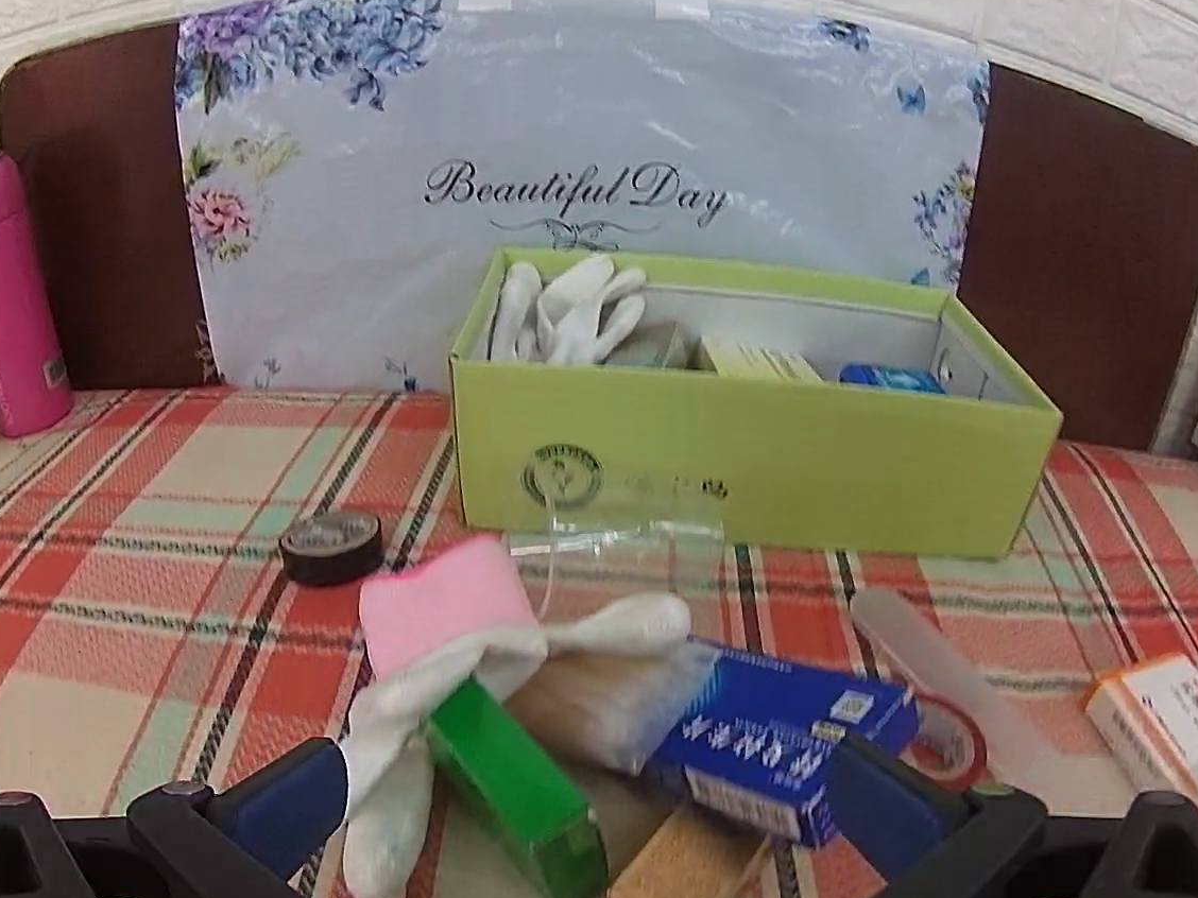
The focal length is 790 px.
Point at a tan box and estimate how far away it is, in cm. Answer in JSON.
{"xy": [682, 880], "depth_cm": 21.3}
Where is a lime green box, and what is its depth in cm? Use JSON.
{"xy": [746, 461], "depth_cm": 34.1}
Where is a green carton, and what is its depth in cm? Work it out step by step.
Position in the image: (517, 790)
Edge pixels: (494, 820), (558, 765)
Apparent span = √((558 - 494)² + (820 - 765)²) = 84 px
Real span ≈ 2.2 cm
Distance = focal length · real span / apparent span = 790 · 2.2 / 84 = 20.7 cm
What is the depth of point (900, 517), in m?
0.357
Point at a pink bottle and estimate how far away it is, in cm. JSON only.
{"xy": [2, 301], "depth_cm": 39.4}
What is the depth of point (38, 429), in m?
0.454
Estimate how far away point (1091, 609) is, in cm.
34.7
